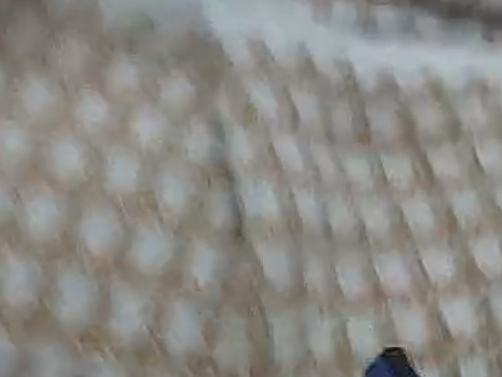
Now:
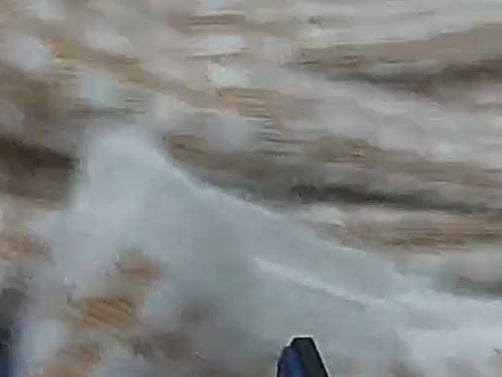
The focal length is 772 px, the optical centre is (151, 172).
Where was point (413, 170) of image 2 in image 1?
out of view
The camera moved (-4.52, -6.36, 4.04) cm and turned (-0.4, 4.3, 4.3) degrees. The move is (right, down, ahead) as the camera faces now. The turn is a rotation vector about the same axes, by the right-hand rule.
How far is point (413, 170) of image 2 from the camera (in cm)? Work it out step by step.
Same point in image 1: out of view, so can't triangulate
Depth ≈ 15.0 cm
